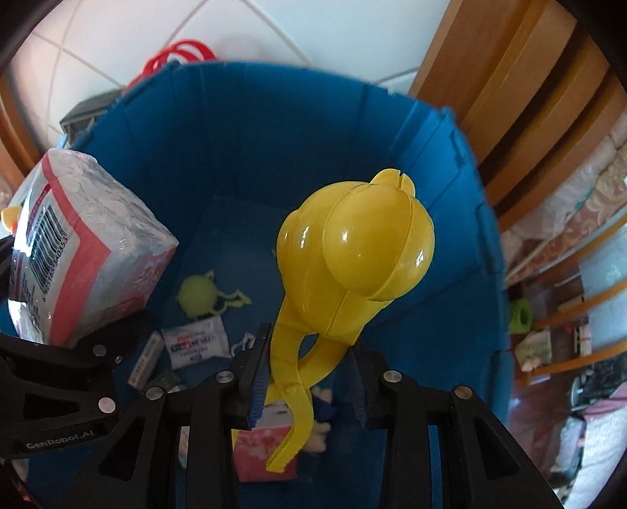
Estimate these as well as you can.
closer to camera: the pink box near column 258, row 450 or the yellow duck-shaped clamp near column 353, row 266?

It's the yellow duck-shaped clamp.

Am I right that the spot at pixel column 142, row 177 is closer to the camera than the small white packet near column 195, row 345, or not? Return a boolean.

true

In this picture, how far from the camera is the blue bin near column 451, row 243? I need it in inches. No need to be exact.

Roughly 8 in from the viewpoint.

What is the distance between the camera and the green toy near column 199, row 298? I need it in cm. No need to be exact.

Looks like 34 cm.

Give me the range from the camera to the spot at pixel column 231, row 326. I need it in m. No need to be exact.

Roughly 0.37 m from the viewpoint.

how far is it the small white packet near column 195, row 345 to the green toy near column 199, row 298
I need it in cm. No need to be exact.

Looks like 7 cm.

